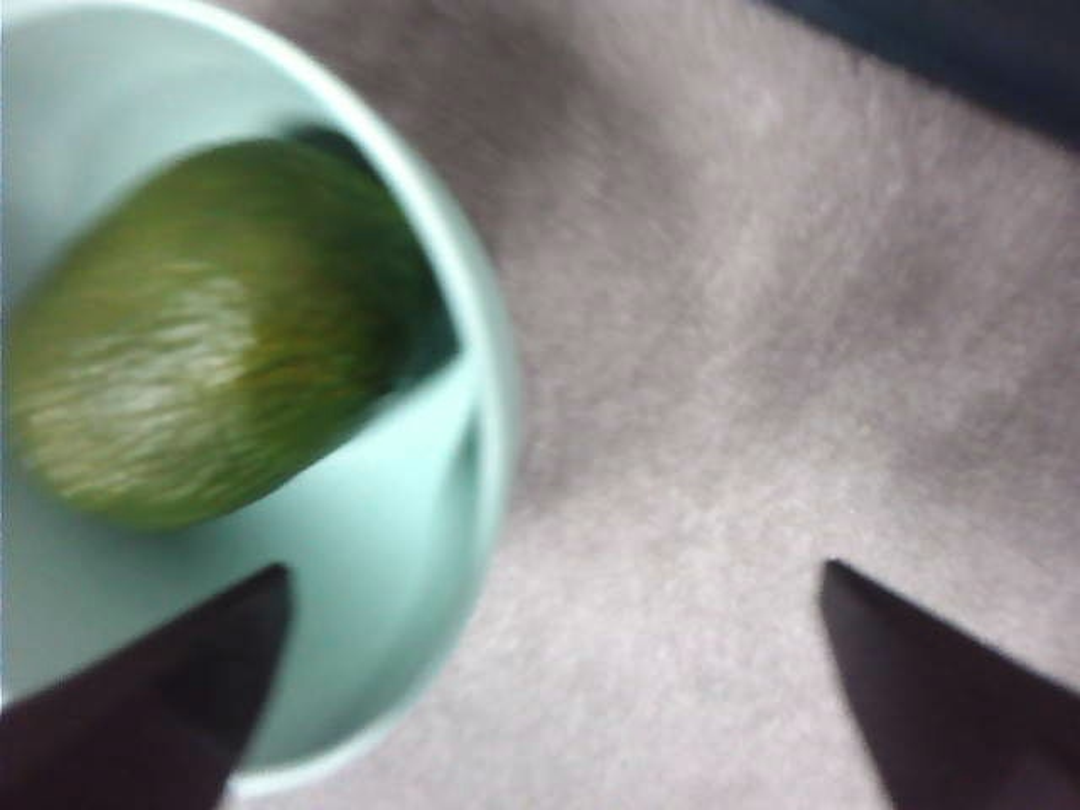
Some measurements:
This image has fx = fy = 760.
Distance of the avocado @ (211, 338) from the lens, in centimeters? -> 11
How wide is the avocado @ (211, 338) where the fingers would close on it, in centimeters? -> 5
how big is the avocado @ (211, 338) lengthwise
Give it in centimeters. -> 7
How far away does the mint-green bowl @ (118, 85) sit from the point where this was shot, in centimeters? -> 12
